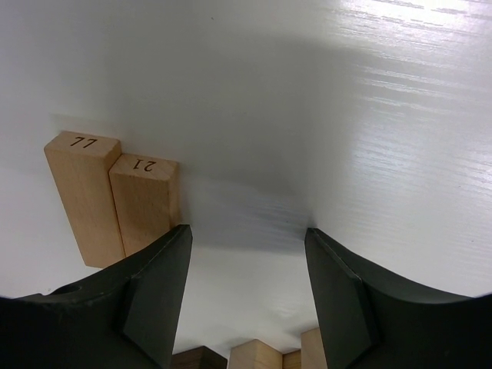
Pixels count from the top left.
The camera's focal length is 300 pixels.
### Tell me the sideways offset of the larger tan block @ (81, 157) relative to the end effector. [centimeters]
left by 6.4 cm

